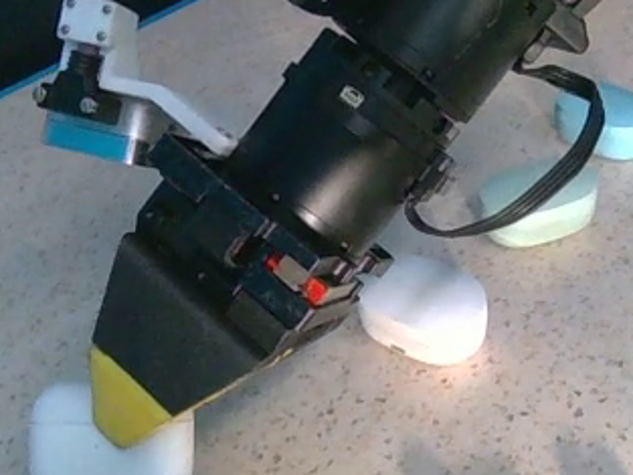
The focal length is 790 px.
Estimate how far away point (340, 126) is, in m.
0.235
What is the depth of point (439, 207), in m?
0.420
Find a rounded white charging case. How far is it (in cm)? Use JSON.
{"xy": [114, 453], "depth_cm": 26.9}
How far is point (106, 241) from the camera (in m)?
0.427
